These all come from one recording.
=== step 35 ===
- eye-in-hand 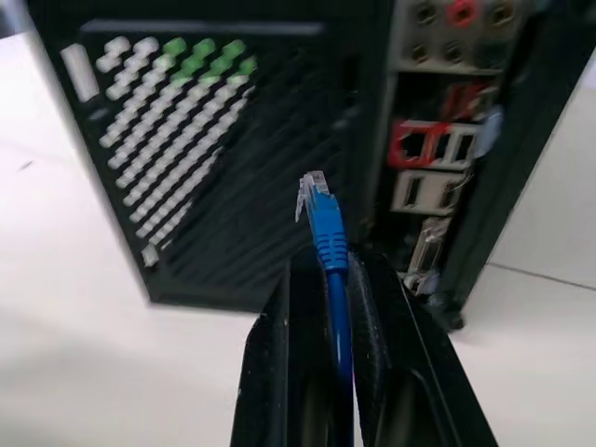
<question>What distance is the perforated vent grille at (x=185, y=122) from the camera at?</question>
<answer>Approximately 14.9 cm.</answer>
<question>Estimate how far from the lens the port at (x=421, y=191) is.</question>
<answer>Approximately 16.3 cm.</answer>
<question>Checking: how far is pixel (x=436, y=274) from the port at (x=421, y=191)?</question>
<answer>Approximately 5.8 cm.</answer>
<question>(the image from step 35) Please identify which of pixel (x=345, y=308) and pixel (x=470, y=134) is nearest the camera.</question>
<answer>Pixel (x=345, y=308).</answer>
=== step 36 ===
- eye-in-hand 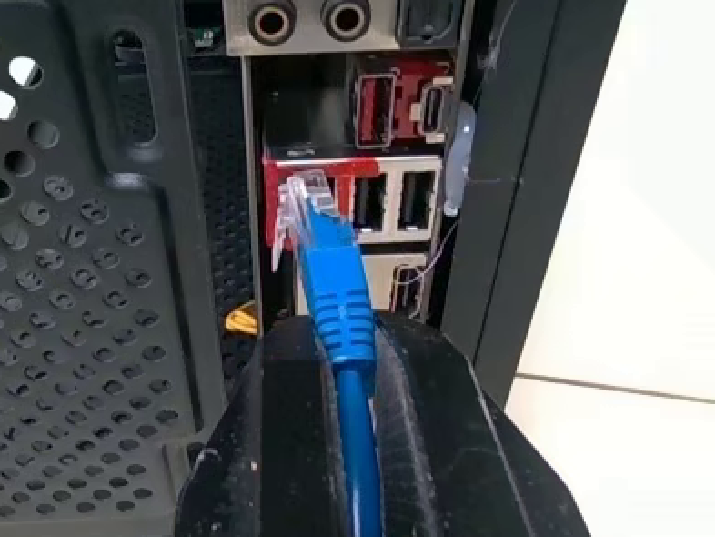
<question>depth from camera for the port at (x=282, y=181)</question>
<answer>Approximately 12.9 cm.</answer>
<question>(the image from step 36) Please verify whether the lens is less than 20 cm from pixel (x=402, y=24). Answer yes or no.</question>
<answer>Yes.</answer>
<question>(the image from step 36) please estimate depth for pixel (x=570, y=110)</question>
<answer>Approximately 12.6 cm.</answer>
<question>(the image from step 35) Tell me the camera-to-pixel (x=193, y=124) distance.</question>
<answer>Approximately 14.9 cm.</answer>
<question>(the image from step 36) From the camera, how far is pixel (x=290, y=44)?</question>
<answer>Approximately 11.2 cm.</answer>
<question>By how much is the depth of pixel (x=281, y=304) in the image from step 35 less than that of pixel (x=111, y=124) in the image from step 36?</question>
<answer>4.5 cm.</answer>
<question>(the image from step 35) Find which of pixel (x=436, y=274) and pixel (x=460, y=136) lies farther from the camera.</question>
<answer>Pixel (x=436, y=274).</answer>
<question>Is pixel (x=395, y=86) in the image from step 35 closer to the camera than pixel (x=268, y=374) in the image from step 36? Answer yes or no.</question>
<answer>No.</answer>
